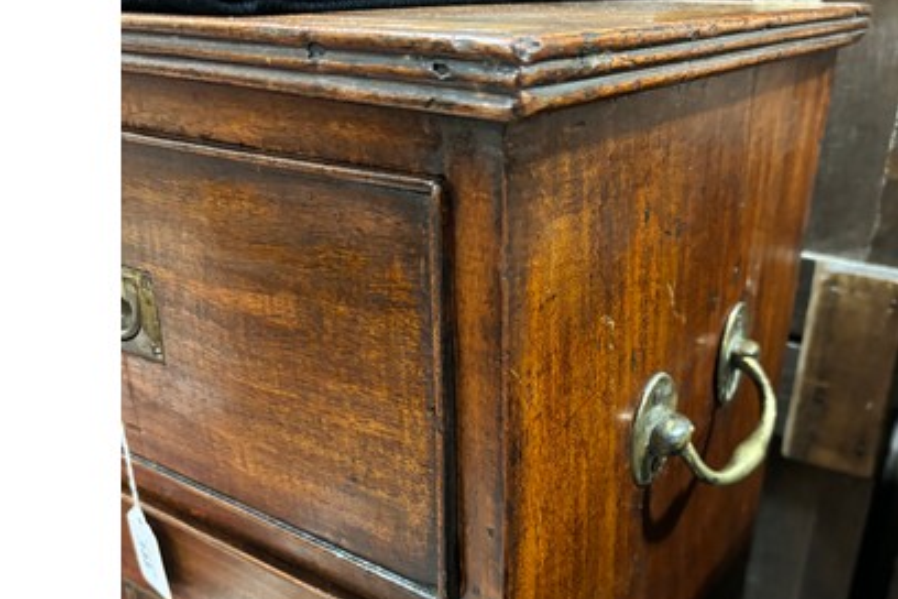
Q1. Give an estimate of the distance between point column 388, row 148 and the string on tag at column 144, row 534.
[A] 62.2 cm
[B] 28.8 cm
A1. [B]

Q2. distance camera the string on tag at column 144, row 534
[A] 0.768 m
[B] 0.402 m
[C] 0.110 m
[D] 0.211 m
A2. [A]

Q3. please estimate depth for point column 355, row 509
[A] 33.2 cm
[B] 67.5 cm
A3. [B]

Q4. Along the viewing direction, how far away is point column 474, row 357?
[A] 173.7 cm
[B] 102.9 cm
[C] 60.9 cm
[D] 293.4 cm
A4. [C]

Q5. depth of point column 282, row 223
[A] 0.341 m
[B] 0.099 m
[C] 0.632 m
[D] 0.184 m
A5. [C]

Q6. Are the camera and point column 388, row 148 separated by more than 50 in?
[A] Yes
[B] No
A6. [B]

